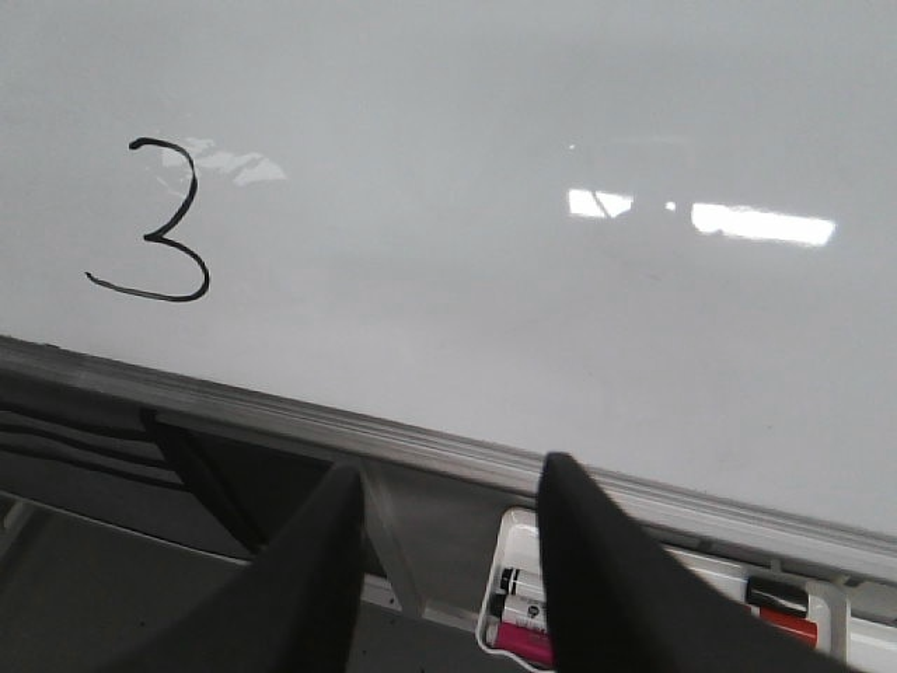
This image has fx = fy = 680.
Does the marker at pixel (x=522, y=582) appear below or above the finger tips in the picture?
below
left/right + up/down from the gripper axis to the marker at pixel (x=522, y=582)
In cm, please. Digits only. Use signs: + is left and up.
[-4.4, -22.4]
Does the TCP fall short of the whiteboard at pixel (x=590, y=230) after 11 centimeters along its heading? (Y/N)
Y
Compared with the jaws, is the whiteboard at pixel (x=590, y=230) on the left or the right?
right
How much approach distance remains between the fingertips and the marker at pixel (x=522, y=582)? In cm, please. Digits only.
23.7
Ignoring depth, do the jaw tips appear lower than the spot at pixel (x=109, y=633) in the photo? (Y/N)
N
